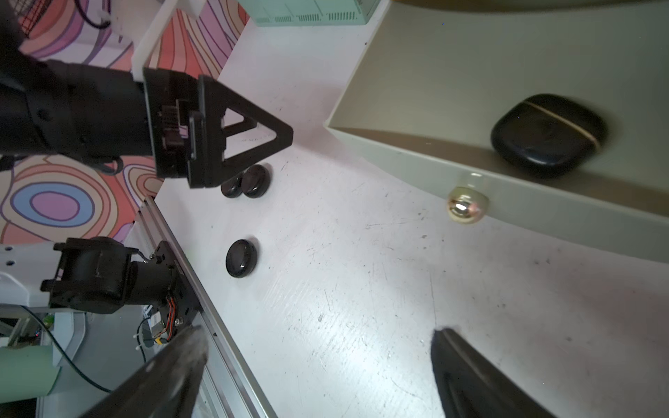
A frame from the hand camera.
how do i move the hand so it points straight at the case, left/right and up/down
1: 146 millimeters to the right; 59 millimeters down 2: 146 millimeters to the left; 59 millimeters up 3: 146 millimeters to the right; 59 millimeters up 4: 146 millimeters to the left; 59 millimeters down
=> 3
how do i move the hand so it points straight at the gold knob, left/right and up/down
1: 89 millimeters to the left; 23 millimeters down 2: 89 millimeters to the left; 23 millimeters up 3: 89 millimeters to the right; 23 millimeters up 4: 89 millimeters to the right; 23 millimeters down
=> 3
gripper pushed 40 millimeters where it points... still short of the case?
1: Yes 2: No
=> 1
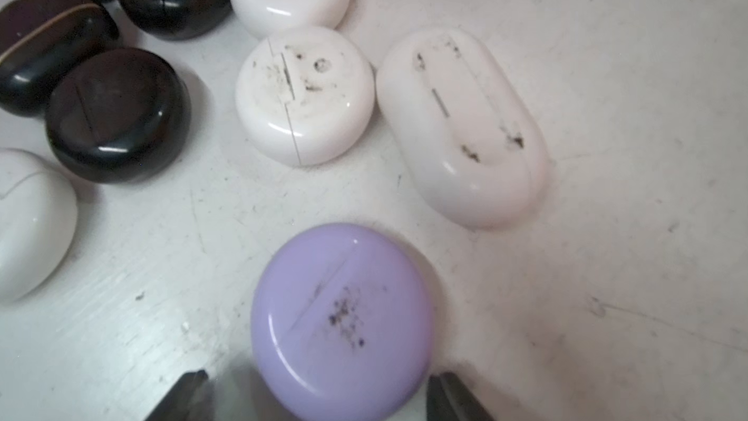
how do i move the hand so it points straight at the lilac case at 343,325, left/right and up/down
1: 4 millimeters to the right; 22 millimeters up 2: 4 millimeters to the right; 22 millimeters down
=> 1
